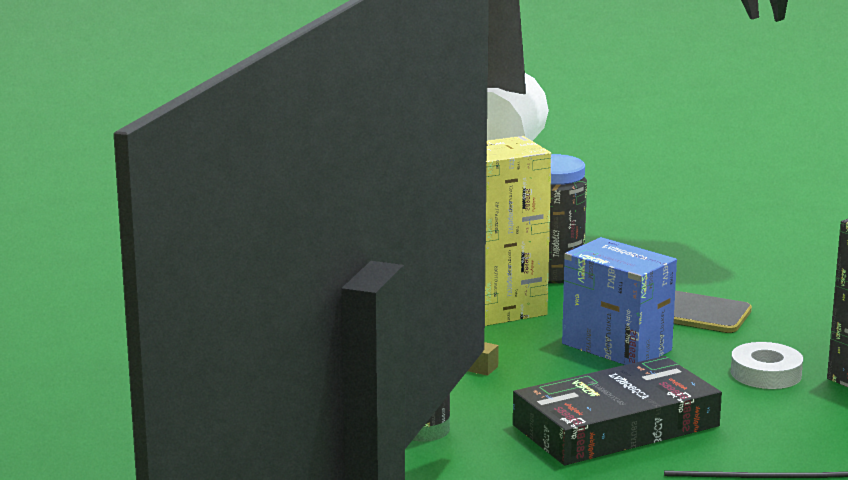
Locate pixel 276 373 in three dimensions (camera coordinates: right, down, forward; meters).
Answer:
(-0.093, 0.084, 1.107)

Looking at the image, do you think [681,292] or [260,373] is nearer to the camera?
[260,373]

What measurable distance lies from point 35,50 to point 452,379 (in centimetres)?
166.7

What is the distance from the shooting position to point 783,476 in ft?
5.00

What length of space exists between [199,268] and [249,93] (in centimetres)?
11.0

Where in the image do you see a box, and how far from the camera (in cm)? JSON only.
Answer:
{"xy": [618, 301], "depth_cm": 173.2}

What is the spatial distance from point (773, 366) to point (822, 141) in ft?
2.70

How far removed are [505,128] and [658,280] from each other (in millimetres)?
347

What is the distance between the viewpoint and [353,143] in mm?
1187

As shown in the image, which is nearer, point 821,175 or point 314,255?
point 314,255

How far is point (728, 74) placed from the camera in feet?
9.13

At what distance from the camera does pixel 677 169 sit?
91.82 inches

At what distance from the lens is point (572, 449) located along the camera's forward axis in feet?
5.07

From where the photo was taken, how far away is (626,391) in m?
1.61

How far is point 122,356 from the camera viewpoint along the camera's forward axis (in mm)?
1769

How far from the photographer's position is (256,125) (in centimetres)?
103.5

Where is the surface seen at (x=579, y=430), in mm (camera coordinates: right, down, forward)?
(136, 167, 1543)

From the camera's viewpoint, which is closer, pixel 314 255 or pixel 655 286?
pixel 314 255
